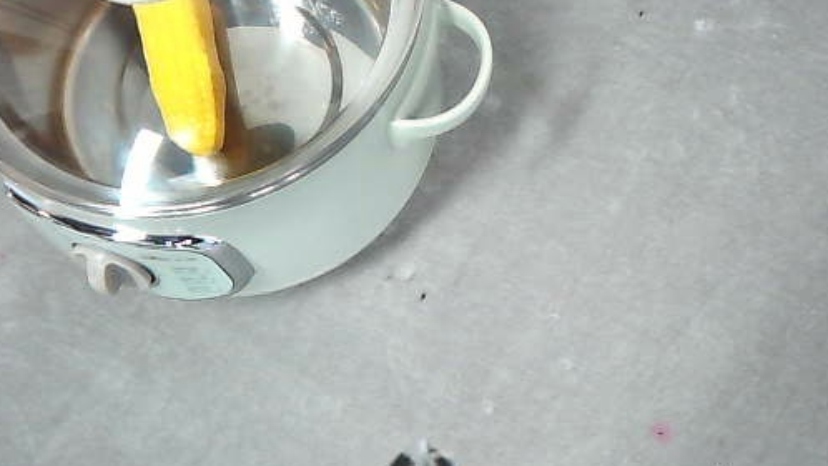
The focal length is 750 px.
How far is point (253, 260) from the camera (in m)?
0.375
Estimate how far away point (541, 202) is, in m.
0.466
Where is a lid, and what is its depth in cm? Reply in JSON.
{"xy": [39, 72], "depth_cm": 37.2}
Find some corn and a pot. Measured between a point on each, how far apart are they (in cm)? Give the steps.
Corn: at (175, 25), depth ≈ 34.7 cm
Pot: at (331, 25), depth ≈ 45.6 cm
Gap across the image ≈ 7.3 cm
Depth gap = 45.6 - 34.7 = 10.9 cm
Total distance = √(gap across the image² + depth gap²) = √(7.3² + 10.9²) = 13.1 cm
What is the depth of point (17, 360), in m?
0.453
